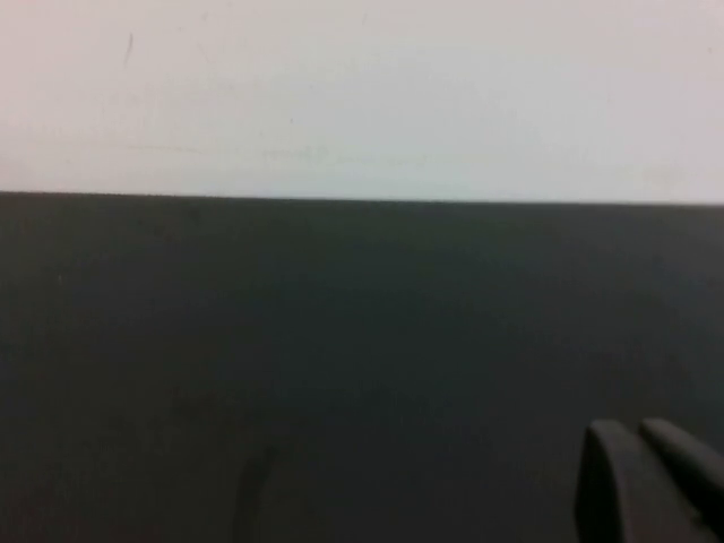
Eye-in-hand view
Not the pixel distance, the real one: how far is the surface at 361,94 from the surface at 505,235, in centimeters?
14.2
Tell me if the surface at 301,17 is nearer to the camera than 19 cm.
No
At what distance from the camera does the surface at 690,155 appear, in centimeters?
48.7
